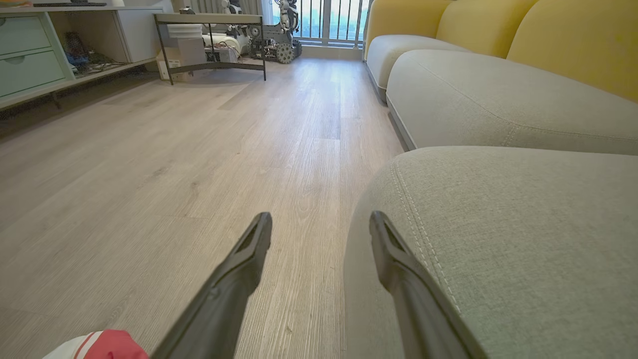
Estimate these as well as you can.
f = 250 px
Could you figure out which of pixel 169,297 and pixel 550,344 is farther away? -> pixel 169,297
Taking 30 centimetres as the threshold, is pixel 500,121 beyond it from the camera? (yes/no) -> Yes.
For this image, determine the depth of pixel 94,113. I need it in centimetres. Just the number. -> 136.1
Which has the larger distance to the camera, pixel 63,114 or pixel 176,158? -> pixel 63,114
